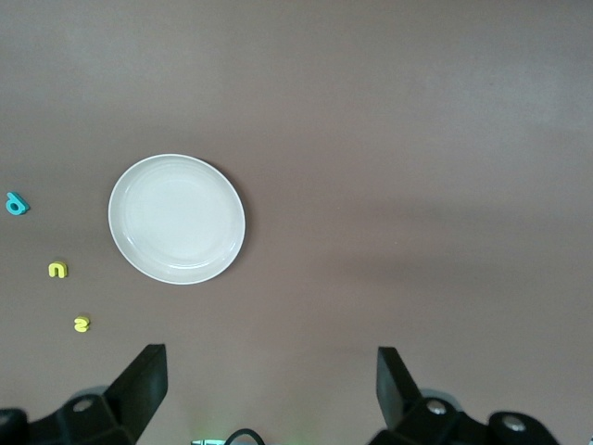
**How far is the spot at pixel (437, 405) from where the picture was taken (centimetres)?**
10.3 cm

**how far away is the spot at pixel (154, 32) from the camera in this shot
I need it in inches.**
18.7 in

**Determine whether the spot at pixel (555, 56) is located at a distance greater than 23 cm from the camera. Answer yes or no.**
yes

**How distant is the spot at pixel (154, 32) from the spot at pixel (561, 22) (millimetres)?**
546 mm

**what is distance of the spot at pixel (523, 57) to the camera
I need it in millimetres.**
491 mm

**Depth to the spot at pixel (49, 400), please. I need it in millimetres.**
638 mm

